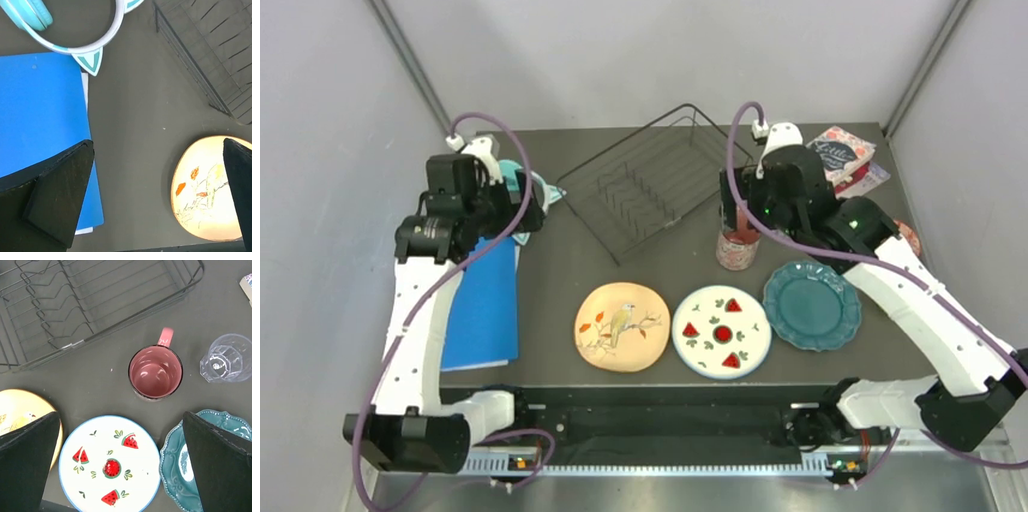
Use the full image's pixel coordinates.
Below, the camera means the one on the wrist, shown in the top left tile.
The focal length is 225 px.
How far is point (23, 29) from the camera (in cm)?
34.9
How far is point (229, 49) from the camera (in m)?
0.448
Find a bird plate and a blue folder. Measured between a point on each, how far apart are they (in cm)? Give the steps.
Bird plate: pixel (207, 190), depth ≈ 43.0 cm
Blue folder: pixel (27, 121), depth ≈ 37.9 cm
Difference in the image plane ≈ 34.6 cm
Depth difference = 43.0 − 37.9 = 5.1 cm
Total distance = √(difference in the image plane² + depth difference²) = √(34.6² + 5.1²) = 35.0 cm
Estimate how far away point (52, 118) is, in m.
0.387
